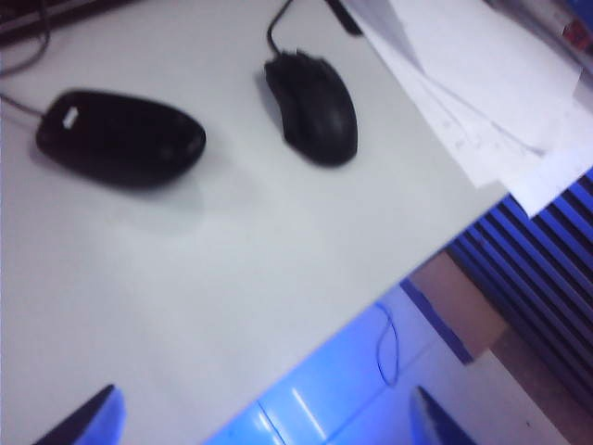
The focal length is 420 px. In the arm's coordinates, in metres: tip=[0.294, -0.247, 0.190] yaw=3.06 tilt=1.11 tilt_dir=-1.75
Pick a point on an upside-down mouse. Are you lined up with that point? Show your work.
Upside-down mouse: pixel (121, 138)
Going straight down, the gripper lands: below the picture
Gap right in the picture ≈ -0.088 m
Gap up in the picture ≈ 0.173 m
Picture right, in the arm's axes = (cos(yaw), sin(yaw)) = (cos(3.06), sin(3.06)) = (-0.997, 0.082)
Picture up, in the arm's axes = (-sin(yaw), cos(yaw)) = (-0.082, -0.997)
Move = gap right × picture right + gap up × picture up = -0.088 × (-0.997, 0.082) + 0.173 × (-0.082, -0.997) = (0.074, -0.180) m
Target = tip + move = (0.294, -0.247) + (0.074, -0.180) = (0.368, -0.427) m
Length of the move = √(0.074² + (-0.180)²) = 0.195 m
Lined up (within 0.02 m)? 0.195 ≥ 0.02, so no
